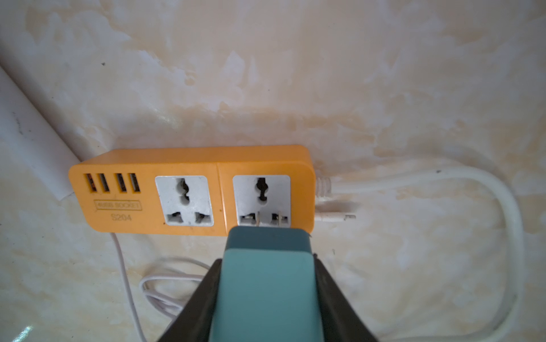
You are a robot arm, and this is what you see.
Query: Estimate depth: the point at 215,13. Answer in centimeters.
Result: 11.1 cm
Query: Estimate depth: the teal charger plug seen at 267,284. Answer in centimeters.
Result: 7.4 cm
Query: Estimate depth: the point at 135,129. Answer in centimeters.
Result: 13.8 cm
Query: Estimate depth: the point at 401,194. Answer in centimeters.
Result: 13.5 cm
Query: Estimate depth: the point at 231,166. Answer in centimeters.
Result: 10.3 cm
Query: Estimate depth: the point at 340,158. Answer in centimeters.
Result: 13.1 cm
